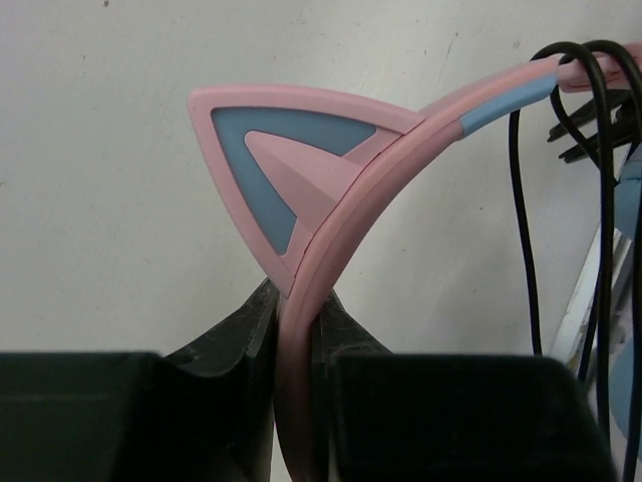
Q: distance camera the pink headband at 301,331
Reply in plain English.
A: Approximately 10.1 cm.
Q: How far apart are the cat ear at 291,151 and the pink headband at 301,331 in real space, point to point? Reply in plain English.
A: approx 4.5 cm
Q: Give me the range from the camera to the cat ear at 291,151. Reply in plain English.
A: Approximately 9.6 cm.
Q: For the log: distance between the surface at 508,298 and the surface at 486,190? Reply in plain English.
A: I'd say 9.0 cm.
